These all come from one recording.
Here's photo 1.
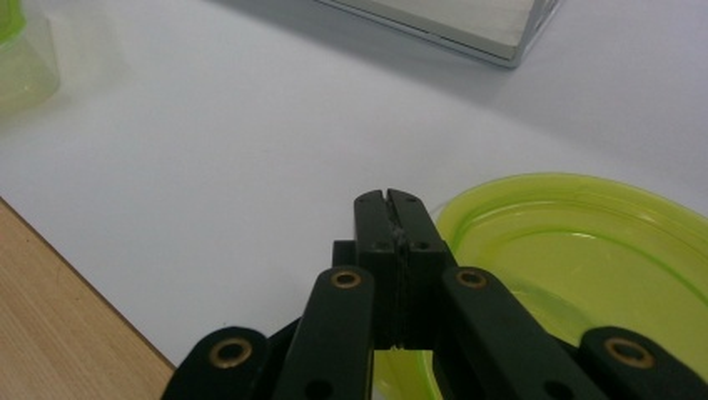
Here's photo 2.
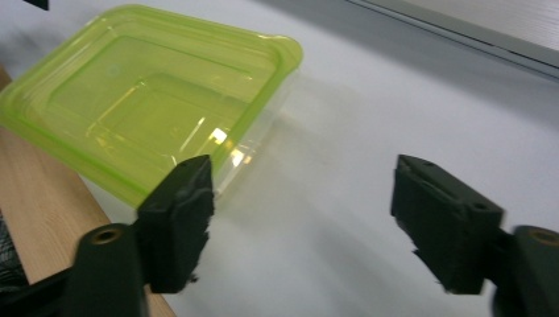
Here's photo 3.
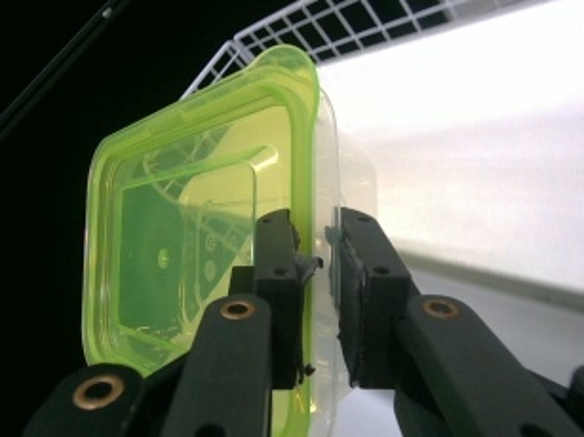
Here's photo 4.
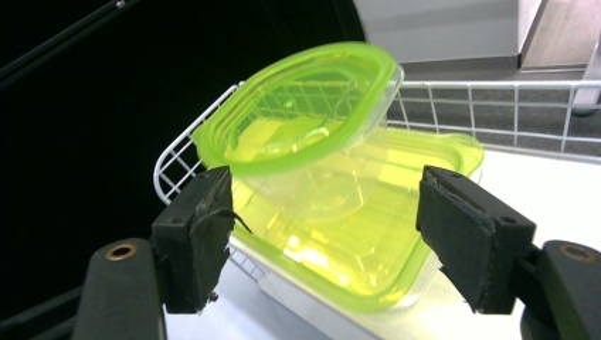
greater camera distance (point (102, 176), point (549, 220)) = point (102, 176)
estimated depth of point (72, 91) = 915 millimeters
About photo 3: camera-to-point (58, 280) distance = 1074 millimeters
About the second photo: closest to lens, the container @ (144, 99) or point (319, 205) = point (319, 205)
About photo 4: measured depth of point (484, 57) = 1474 millimeters
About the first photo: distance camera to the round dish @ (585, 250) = 167 millimeters
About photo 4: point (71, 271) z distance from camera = 1032 millimeters
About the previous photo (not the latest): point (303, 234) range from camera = 108 millimeters
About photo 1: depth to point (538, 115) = 213 millimeters
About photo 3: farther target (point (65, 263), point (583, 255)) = point (65, 263)
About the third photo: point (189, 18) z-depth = 1148 millimeters
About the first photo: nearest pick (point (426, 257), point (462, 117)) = point (426, 257)
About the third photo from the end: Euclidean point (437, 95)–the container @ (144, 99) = 205 millimeters
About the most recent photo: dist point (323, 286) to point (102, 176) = 1114 millimeters
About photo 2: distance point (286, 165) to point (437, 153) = 86 millimeters
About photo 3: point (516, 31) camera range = 202 millimeters
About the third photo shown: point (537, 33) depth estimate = 191 millimeters
